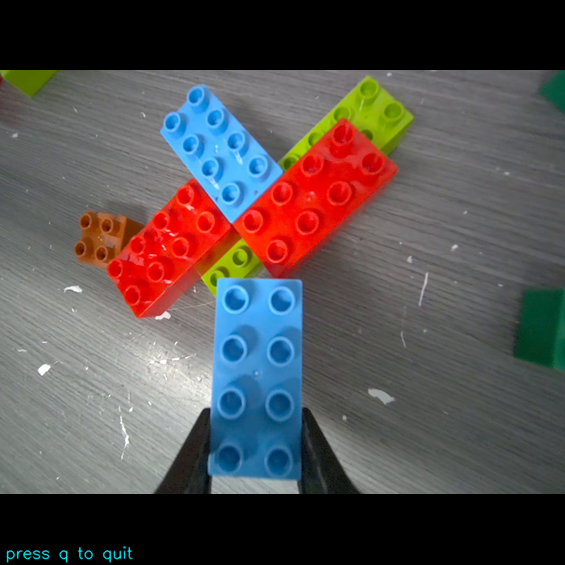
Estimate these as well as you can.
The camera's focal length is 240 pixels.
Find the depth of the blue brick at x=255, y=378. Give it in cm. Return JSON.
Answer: {"value_cm": 7.8}
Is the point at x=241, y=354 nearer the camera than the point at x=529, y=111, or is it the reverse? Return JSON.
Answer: {"value": "point at x=241, y=354"}
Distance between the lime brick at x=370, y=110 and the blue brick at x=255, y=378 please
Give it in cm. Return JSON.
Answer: {"value_cm": 12.0}
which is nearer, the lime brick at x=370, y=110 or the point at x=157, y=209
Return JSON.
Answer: {"value": "lime brick at x=370, y=110"}
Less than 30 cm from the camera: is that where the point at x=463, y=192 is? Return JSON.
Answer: {"value": true}
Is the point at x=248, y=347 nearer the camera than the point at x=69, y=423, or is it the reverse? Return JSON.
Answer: {"value": "point at x=248, y=347"}
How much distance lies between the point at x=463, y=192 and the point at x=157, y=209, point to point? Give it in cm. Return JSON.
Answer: {"value_cm": 17.8}
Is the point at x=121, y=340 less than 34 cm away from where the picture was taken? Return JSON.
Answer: {"value": true}
